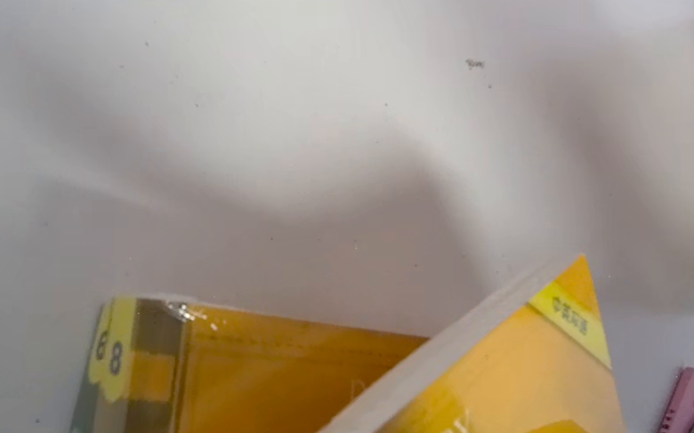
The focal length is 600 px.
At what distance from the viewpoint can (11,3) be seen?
4.65 inches

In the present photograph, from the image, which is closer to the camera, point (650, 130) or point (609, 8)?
point (609, 8)

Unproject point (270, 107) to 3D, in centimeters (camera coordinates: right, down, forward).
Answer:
(-2.3, -2.9, 16.7)

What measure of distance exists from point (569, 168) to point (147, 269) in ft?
0.72

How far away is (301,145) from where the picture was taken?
0.17m

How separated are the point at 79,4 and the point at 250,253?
72mm

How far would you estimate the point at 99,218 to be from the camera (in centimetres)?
12.9

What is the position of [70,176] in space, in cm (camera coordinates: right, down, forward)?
(-6.2, -0.8, 12.5)

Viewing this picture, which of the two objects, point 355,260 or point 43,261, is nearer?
point 43,261

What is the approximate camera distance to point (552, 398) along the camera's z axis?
0.16 meters

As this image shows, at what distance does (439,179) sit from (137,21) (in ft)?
0.40

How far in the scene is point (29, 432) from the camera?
0.379 ft

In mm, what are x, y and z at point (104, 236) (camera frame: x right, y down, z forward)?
(-56, 4, 130)

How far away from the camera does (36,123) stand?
12.0 centimetres

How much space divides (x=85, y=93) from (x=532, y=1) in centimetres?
21.8

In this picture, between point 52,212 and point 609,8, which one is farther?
point 609,8

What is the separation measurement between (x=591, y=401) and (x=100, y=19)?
0.16m

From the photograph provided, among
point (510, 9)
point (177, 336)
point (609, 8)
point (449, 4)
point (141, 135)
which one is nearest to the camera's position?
point (177, 336)

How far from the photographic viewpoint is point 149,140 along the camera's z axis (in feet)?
0.46

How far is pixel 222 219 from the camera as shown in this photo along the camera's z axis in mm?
152

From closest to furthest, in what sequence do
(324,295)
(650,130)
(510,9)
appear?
(324,295) < (510,9) < (650,130)

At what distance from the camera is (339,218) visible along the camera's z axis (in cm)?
18.3

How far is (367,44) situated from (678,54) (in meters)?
0.29
